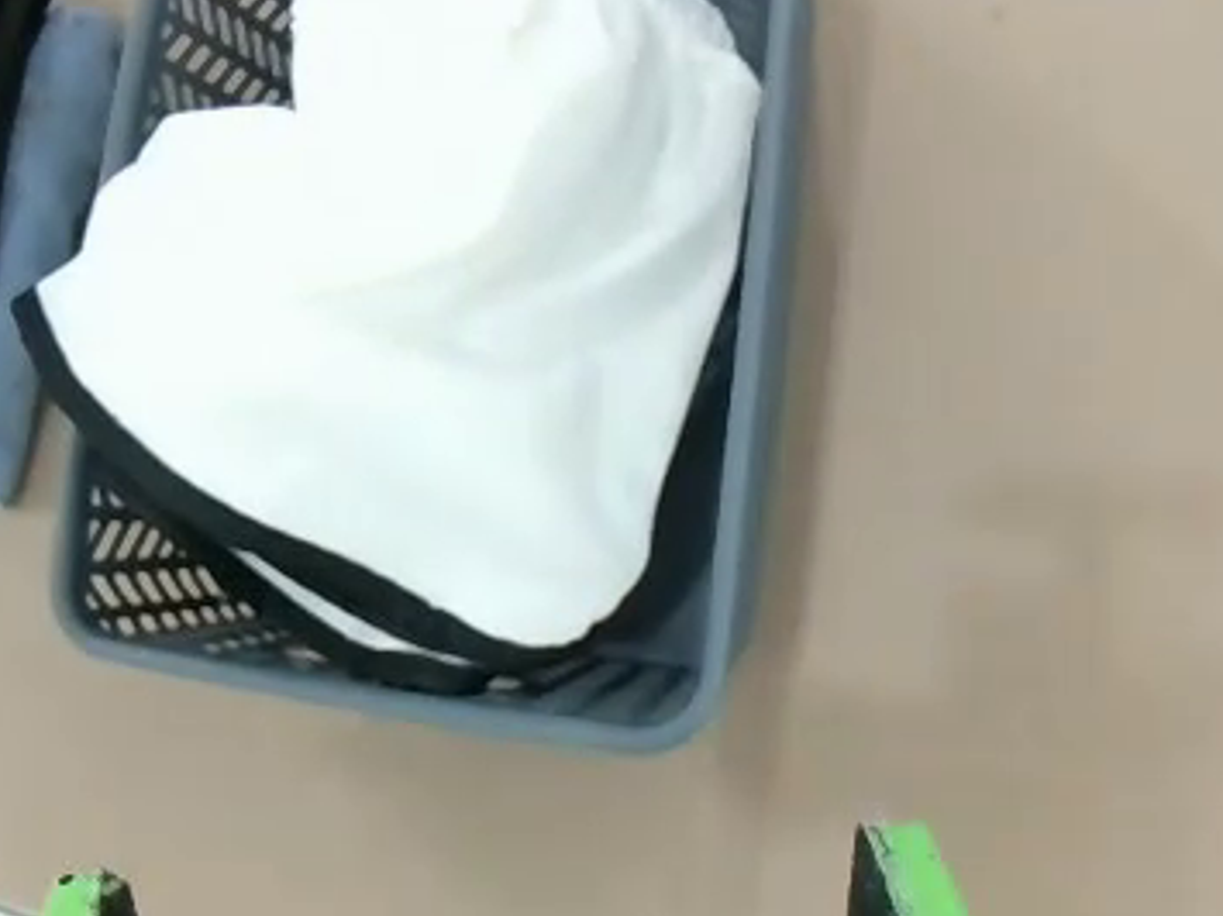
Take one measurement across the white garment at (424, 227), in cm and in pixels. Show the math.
True size ~ 16.3 cm
Edges: (247, 110), (686, 400)
Size in the image = sqrt((686 - 247)**2 + (400 - 110)**2) = 526 px
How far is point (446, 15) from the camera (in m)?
0.337
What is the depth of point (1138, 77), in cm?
41.2
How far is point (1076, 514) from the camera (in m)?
0.421
